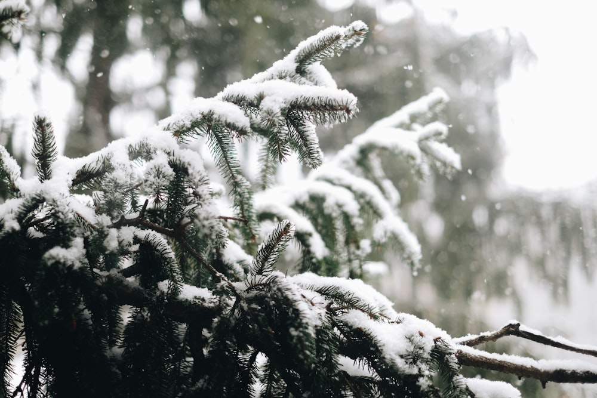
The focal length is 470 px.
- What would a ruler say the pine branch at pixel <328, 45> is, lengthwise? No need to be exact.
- approx. 9 centimeters
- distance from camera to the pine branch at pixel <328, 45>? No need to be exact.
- approx. 52 centimeters
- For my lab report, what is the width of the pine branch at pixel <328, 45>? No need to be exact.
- approx. 3 centimeters
